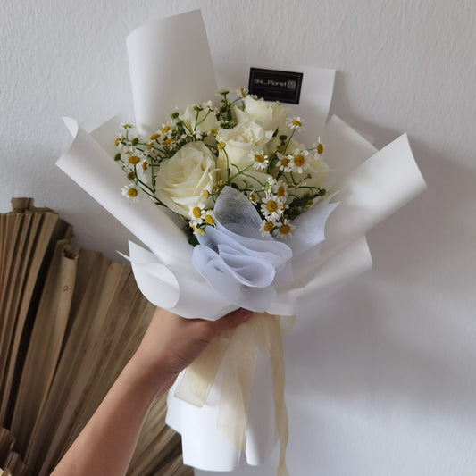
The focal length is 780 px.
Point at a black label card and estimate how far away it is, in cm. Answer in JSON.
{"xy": [275, 85], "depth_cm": 80.4}
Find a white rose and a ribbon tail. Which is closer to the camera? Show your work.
White rose: pixel (187, 179), depth ≈ 72.3 cm
Ribbon tail: pixel (238, 382), depth ≈ 81.1 cm
Depths: 72.3 < 81.1
Closer: white rose
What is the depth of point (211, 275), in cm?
72.6
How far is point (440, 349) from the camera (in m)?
0.91
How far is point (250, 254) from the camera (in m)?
0.72
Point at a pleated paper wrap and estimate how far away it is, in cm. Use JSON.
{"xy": [172, 250], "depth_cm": 76.0}
